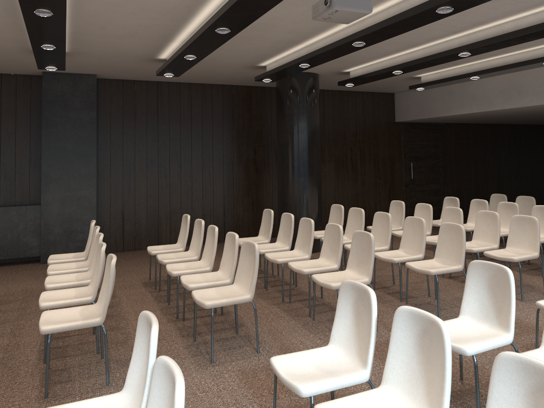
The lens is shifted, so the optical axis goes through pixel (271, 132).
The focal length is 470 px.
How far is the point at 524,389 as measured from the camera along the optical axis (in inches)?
69.4

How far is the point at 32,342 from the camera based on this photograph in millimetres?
4297

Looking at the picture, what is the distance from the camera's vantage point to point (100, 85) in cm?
844

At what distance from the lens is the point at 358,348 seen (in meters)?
2.74

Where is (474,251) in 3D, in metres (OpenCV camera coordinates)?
(2.54, 1.50, 5.85)

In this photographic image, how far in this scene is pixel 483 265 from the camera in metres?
3.34

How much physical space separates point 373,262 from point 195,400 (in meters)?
2.09

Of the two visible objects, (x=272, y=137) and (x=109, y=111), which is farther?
(x=272, y=137)

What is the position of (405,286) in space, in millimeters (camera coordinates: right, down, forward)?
(1695, 1960, 5906)

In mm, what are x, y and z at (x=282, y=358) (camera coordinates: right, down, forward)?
(61, 1344, 2760)

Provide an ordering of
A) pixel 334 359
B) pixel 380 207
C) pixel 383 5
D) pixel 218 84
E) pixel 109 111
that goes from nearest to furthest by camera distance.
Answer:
1. pixel 334 359
2. pixel 383 5
3. pixel 109 111
4. pixel 218 84
5. pixel 380 207

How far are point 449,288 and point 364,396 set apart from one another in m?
3.93

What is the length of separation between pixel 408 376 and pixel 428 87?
708cm

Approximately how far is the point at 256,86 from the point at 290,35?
4021 mm

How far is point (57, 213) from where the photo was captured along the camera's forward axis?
769cm

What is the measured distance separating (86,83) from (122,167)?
5.38 feet

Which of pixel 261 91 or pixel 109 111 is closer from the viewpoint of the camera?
pixel 109 111

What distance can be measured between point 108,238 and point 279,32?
515cm

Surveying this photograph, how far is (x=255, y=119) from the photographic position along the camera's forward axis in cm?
965

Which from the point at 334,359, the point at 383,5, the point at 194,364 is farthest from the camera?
the point at 383,5

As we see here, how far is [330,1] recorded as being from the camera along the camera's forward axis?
3.73 metres

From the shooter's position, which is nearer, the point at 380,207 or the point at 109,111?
the point at 109,111

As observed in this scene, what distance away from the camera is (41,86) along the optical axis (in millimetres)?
8053
